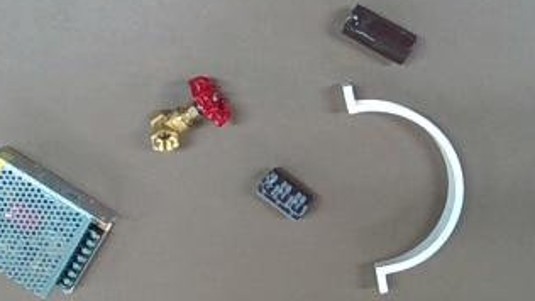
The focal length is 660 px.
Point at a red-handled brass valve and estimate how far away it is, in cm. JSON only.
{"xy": [173, 122], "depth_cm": 60.3}
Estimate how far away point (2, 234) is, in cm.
63.7
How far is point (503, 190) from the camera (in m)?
0.61
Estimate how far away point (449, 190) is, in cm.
60.3
